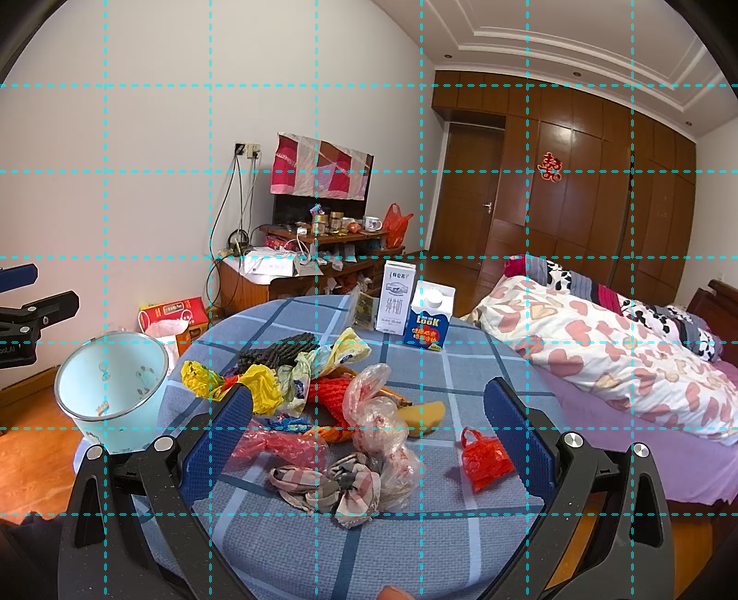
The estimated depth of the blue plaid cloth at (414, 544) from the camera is 17.0 centimeters.
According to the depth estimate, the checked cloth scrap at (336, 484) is 20.6 centimeters from the camera.
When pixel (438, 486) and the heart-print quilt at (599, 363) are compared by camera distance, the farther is the heart-print quilt at (599, 363).
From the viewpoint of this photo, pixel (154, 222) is 109.6 centimeters away.
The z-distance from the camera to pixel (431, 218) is 408.0 centimeters.
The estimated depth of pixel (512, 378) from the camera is 41.9 centimeters.
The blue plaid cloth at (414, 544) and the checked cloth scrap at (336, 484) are 8.8 centimeters apart.
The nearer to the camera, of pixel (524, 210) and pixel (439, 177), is pixel (524, 210).
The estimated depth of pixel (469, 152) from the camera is 345.9 centimeters.
